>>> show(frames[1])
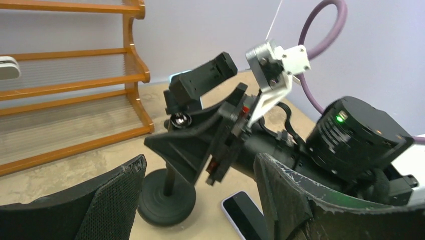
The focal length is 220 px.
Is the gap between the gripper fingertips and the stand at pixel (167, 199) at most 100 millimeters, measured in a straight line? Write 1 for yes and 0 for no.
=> 0
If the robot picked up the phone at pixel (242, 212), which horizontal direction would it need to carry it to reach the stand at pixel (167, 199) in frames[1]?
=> left
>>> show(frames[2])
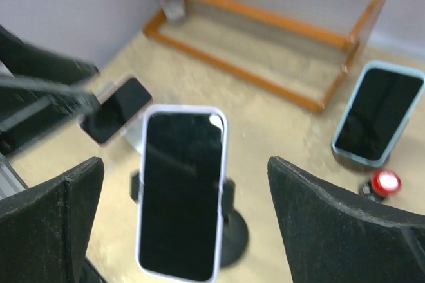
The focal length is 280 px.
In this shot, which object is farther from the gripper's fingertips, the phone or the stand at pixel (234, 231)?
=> the stand
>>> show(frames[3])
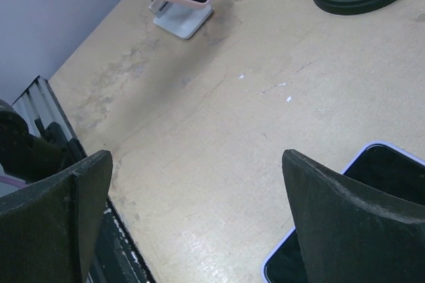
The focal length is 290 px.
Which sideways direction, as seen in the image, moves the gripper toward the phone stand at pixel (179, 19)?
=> left
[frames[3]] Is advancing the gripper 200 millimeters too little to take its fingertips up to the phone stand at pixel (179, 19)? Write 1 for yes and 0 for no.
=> 1
